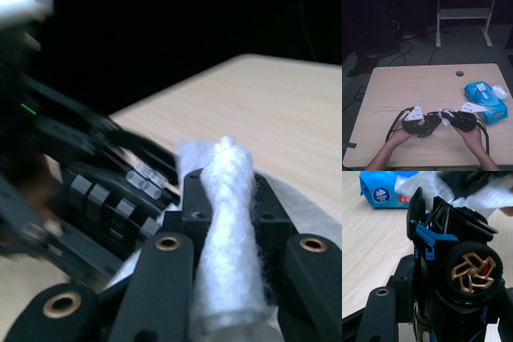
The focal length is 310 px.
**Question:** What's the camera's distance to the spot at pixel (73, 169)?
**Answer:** 16.0 cm

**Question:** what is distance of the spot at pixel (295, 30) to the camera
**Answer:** 122.2 cm

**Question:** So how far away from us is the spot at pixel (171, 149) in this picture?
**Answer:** 39.6 cm

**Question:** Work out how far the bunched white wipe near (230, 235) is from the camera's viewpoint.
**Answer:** 7.5 cm

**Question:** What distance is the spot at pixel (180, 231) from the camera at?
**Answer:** 8.3 cm

